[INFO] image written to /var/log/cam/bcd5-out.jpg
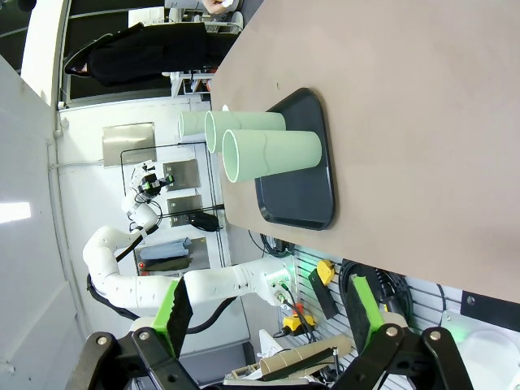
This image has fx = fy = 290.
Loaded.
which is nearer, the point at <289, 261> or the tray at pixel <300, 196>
tray at pixel <300, 196>
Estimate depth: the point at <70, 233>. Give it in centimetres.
361.4
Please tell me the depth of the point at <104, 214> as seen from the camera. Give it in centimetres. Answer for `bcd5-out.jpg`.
380.2
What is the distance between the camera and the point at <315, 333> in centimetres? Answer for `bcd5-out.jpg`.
91.3
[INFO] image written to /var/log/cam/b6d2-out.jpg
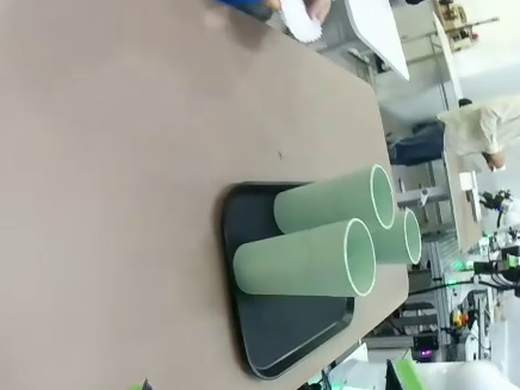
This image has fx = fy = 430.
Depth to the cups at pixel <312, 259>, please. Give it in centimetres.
45.2
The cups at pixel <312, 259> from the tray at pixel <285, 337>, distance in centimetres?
19.8
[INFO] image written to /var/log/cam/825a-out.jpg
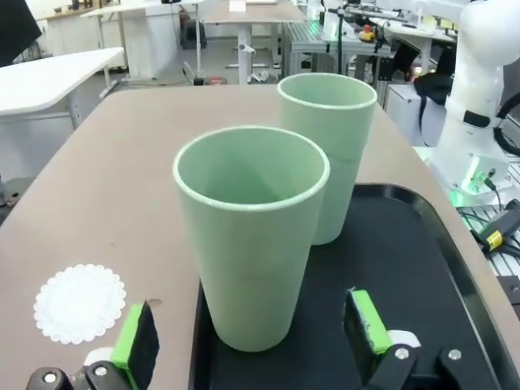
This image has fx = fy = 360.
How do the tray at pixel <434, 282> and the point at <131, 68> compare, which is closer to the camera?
tray at pixel <434, 282>
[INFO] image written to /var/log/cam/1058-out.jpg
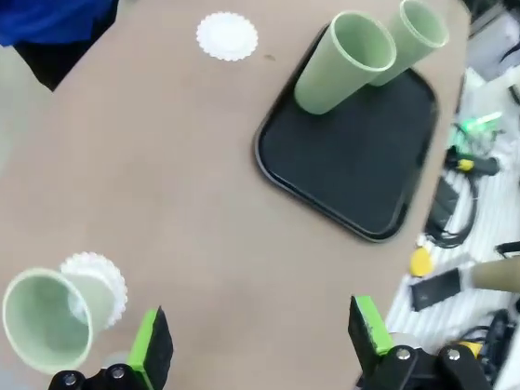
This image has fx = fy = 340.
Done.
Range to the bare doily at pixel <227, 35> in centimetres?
48.8
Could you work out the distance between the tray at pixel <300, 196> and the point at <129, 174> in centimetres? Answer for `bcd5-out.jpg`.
389.4
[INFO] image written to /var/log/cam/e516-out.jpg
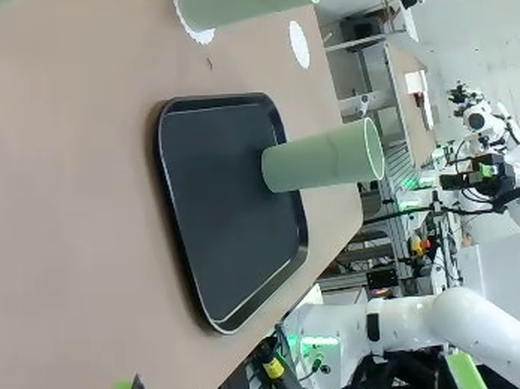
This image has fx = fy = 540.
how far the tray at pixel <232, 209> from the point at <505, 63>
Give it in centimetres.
441.1
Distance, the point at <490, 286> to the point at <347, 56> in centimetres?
249.8
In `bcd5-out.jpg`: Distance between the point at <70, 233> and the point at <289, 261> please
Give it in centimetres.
390.5
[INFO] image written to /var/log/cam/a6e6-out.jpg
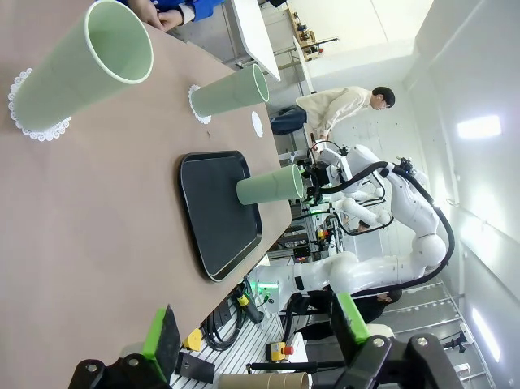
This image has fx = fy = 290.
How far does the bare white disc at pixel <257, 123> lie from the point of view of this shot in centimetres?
105.3
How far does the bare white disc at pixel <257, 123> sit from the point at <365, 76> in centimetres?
370.3
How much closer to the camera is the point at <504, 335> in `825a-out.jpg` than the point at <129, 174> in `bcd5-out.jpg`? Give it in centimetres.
365.7
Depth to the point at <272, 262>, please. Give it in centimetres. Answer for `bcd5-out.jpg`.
101.7
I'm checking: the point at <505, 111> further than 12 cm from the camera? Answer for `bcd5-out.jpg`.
yes
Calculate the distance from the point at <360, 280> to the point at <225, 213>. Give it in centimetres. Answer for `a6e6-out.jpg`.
55.7
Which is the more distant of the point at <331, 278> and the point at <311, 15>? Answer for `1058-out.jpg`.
point at <311, 15>
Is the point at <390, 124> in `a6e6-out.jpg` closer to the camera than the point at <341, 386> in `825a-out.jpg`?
no
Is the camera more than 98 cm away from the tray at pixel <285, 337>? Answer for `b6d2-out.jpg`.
no
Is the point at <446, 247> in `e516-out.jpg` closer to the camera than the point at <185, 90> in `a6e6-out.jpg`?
no
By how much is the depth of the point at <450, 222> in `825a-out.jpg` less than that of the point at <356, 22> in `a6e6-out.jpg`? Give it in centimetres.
366.1
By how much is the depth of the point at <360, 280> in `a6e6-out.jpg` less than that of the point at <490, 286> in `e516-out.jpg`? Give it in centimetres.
147.4
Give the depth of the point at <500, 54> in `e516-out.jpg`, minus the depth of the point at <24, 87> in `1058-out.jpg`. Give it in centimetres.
312.8
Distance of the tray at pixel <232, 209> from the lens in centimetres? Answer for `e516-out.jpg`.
65.8
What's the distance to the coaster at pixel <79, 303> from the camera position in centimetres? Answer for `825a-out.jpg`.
30.0
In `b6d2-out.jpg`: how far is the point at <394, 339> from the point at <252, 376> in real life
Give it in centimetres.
207.5
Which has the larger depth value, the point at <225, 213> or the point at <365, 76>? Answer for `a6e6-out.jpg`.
point at <365, 76>
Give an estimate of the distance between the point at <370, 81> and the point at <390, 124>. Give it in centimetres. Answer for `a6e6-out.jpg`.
78.0
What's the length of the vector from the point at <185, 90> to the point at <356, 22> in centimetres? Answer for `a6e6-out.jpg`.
476.4
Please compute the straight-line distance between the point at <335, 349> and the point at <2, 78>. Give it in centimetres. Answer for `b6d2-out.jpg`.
64.5
